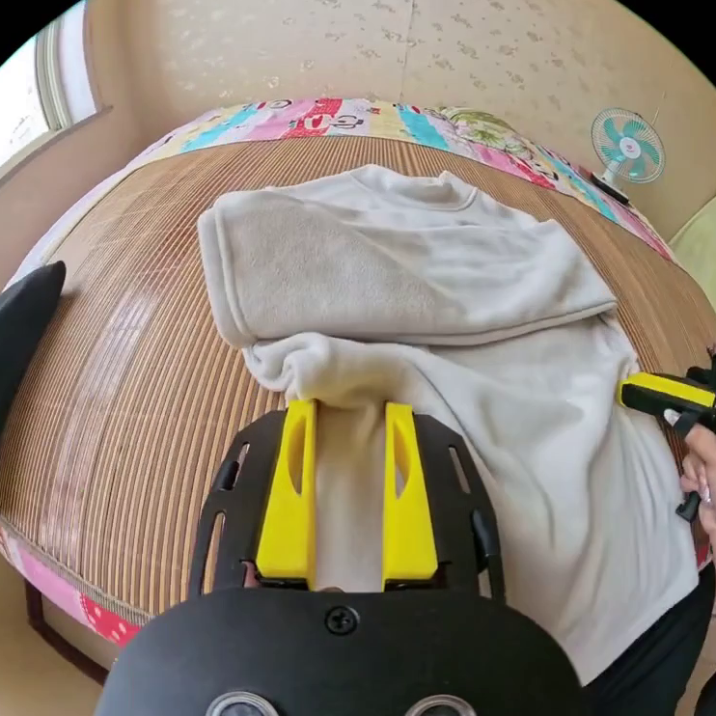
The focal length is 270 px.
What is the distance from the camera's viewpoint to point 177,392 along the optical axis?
165mm

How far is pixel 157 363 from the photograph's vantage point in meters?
0.18

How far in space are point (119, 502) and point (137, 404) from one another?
71 millimetres

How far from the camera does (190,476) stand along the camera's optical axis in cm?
13.4

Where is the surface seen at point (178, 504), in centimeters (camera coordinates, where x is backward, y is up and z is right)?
(-12.4, -8.1, -10.8)

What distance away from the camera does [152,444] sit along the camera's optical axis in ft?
0.47

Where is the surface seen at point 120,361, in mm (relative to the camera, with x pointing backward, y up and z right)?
(-180, 7, -200)

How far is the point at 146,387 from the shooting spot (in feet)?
0.55

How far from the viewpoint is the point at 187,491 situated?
129 mm

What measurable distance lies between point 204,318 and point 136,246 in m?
0.21

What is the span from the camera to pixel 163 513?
12.0 centimetres

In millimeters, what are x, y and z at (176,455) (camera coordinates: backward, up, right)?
(-141, -57, -115)

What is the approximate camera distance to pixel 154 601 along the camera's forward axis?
0.286 feet

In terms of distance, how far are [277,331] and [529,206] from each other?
0.51 meters

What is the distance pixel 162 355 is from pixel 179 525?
0.13 meters

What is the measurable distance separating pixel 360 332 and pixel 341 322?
0.042 ft

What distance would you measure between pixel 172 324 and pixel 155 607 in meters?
0.21

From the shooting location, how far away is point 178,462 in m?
0.14
